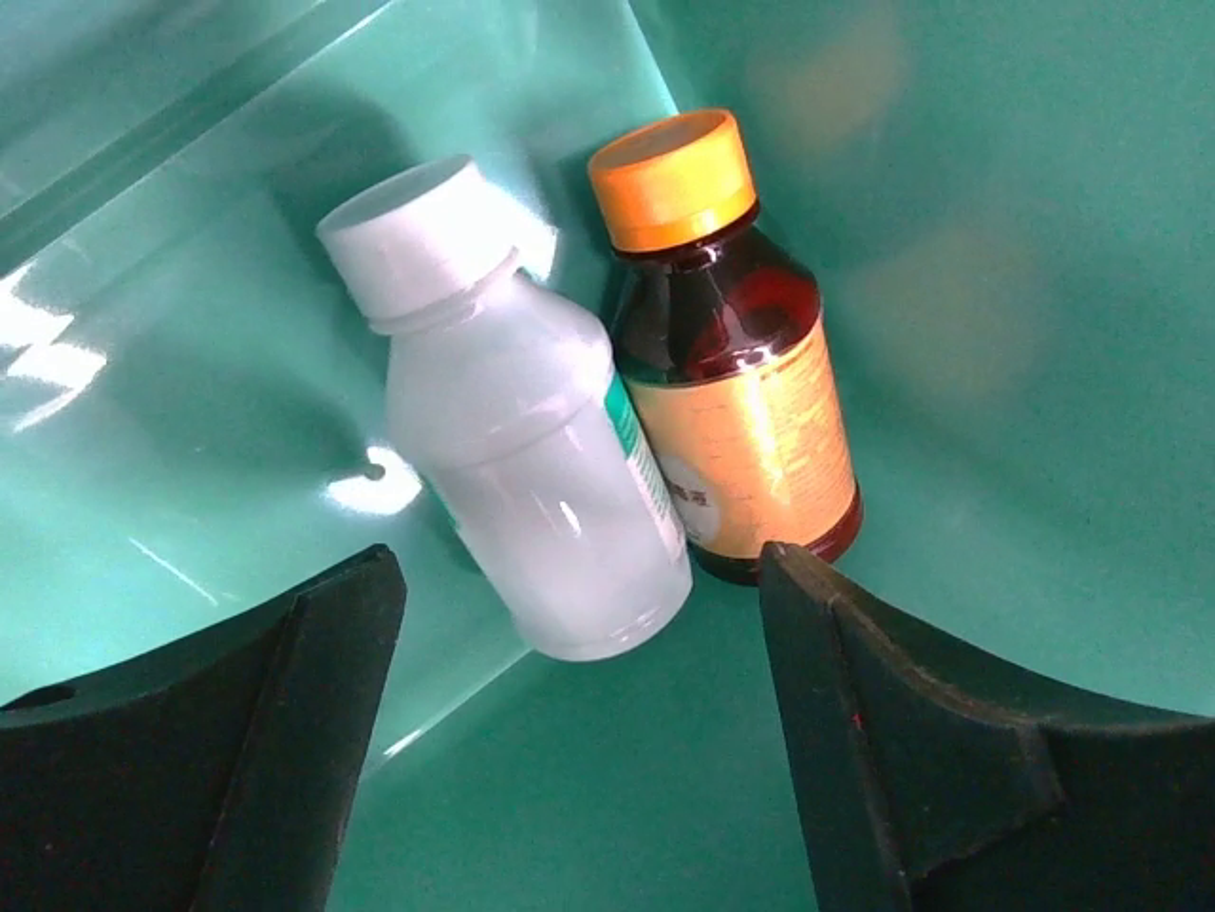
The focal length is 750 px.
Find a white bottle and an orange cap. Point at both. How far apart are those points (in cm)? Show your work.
White bottle: at (521, 487), depth ≈ 13.5 cm
Orange cap: at (676, 187), depth ≈ 12.7 cm
Offset in the image plane ≈ 5.8 cm
Depth offset = 13.5 − 12.7 = 0.8 cm
Distance = √(offset in the image plane² + depth offset²) = √(5.8² + 0.8²) = 5.9 cm
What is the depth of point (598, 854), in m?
0.156
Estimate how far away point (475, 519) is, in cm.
14.0
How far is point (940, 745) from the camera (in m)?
0.069
